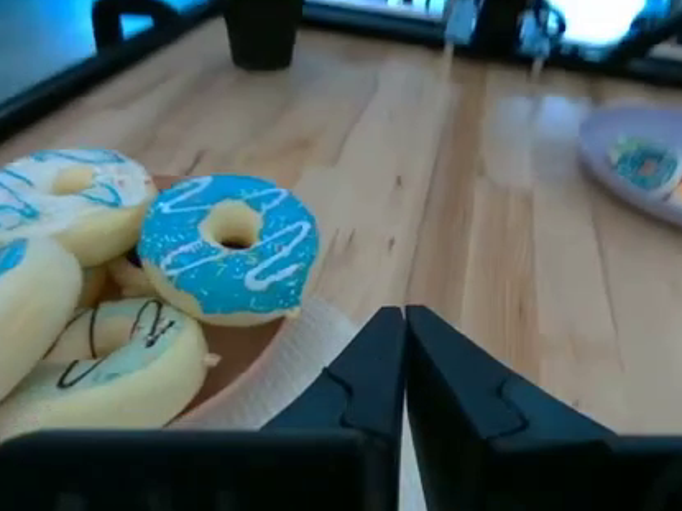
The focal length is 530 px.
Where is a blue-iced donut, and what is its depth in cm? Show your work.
Location: (229, 240)
Edge pixels: (145, 220), (308, 275)
Span in pixels = sqrt((308 - 145)**2 + (275 - 220)**2) = 172 px
True span ~ 7.5 cm
Distance from the camera = focal length * true span / span in pixels = 530 * 7.5 / 172 = 23.1 cm
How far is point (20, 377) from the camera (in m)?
0.17
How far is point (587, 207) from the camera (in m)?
0.40
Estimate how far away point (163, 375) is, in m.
0.19
